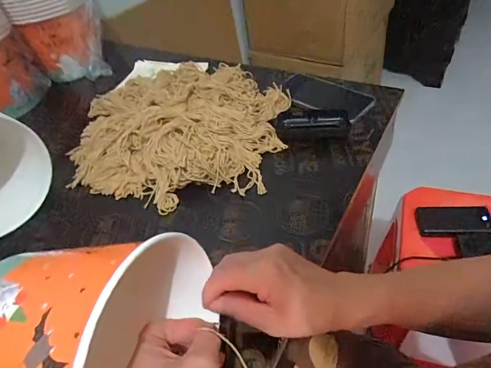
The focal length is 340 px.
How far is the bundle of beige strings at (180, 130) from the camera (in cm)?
52.6
